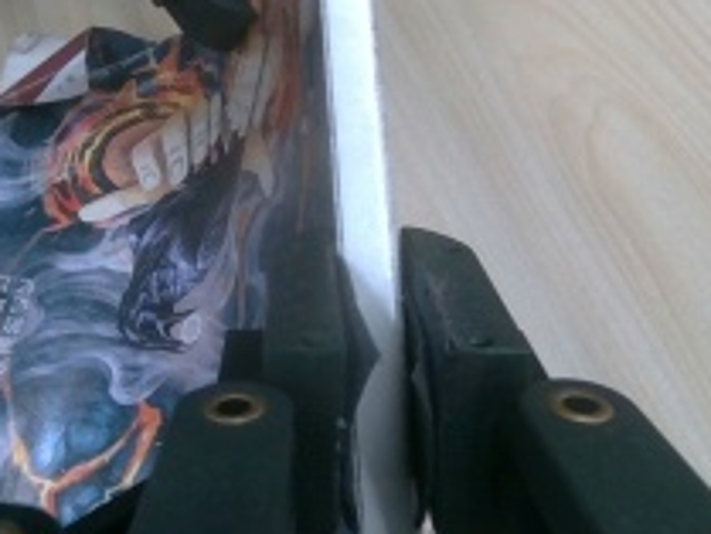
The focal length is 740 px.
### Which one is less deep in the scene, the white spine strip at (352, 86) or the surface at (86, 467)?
The white spine strip at (352, 86)

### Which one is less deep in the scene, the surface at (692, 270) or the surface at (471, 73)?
The surface at (692, 270)

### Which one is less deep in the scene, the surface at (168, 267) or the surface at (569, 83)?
The surface at (168, 267)

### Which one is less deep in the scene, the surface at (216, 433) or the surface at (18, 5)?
The surface at (216, 433)

